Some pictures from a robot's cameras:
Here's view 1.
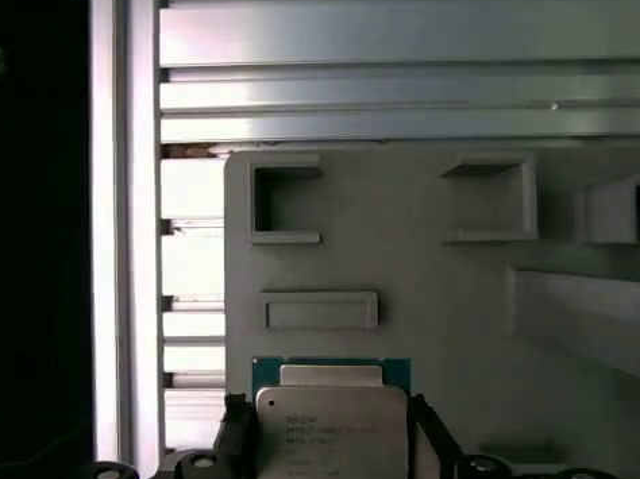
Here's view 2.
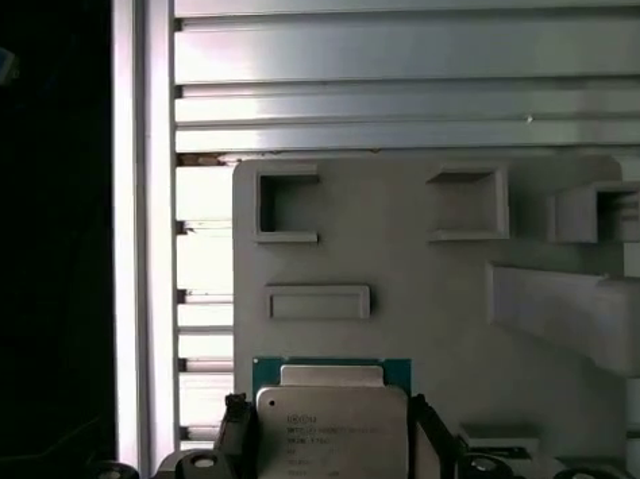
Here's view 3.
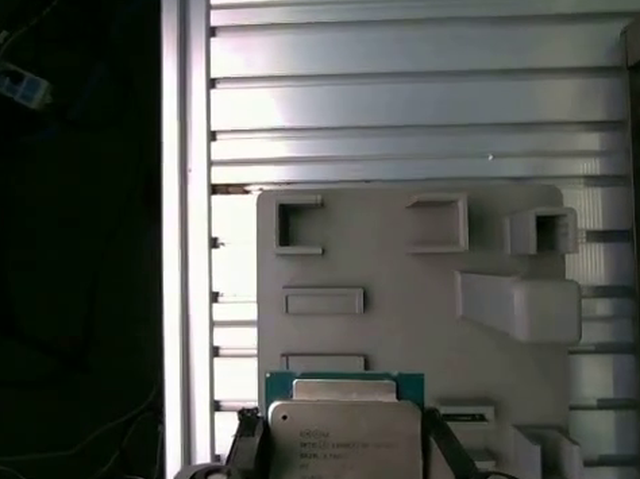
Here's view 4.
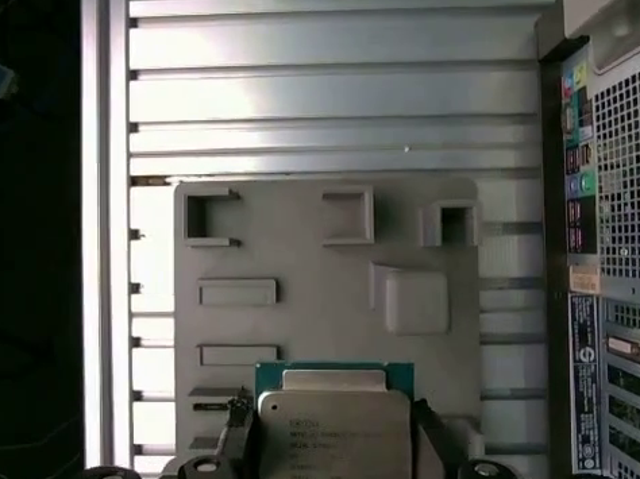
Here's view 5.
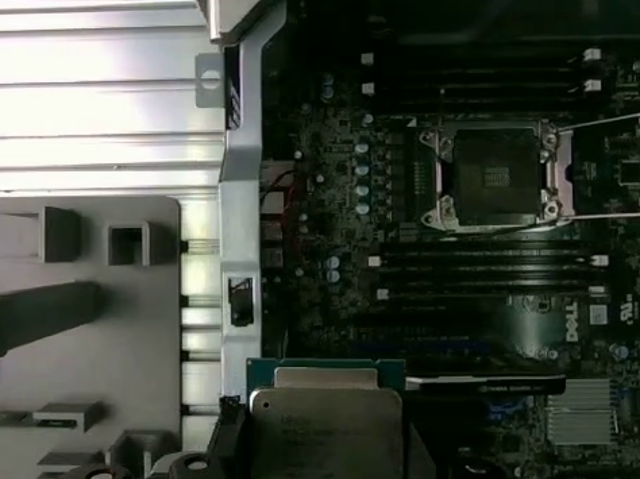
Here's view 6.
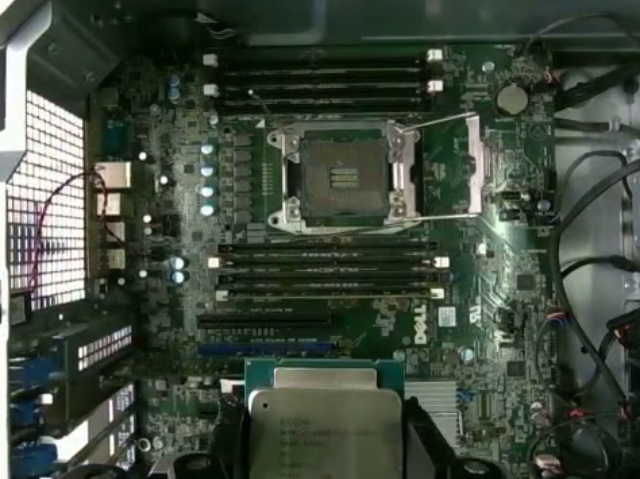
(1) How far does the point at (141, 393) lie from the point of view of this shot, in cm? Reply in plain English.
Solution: Depth: 36cm.
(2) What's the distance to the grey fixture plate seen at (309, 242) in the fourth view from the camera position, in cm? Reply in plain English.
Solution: 38cm.
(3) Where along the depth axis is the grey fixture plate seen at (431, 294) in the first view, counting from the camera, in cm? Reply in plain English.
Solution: It's about 27cm away.
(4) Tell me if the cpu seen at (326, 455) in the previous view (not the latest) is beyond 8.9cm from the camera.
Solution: Yep
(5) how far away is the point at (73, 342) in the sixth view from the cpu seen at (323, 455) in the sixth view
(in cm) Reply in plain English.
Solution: Close to 17cm.
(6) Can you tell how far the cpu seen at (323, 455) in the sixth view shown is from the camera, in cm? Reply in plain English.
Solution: Close to 14cm.
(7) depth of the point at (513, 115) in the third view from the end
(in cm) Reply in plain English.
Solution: I'd estimate 39cm.
